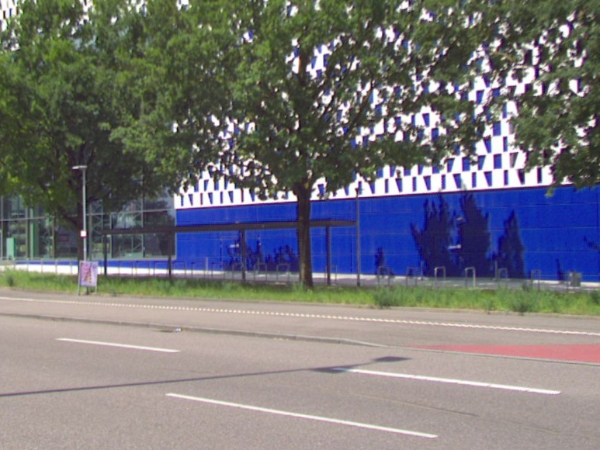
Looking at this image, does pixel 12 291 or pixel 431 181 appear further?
pixel 431 181

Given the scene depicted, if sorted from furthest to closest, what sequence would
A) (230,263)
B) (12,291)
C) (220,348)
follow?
(230,263) → (12,291) → (220,348)

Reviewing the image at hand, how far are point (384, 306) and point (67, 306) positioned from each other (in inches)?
378

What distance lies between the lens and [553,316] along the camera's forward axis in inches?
760

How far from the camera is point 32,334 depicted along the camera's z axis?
1541 cm

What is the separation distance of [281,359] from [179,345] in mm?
2452

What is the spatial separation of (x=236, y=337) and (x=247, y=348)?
2.59m

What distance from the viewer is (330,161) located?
2677 centimetres

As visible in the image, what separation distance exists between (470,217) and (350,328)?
23.3 meters

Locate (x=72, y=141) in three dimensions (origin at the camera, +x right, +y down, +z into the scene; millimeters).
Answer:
(-8937, -3235, 29642)

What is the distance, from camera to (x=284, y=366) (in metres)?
11.2

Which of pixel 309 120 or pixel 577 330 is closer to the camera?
pixel 577 330

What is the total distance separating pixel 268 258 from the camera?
4387 centimetres

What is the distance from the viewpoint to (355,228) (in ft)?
136

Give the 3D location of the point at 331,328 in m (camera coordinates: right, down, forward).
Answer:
(0.61, 2.16, 16.98)

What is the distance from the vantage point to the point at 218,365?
11.2m

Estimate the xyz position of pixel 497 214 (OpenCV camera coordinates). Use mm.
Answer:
(9015, -459, 38454)

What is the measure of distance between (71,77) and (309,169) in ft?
36.1

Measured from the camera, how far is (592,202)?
36721 millimetres

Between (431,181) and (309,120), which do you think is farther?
(431,181)

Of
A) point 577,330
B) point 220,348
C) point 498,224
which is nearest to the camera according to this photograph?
point 220,348

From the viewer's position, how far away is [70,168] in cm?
3345

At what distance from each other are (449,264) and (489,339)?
2403 cm
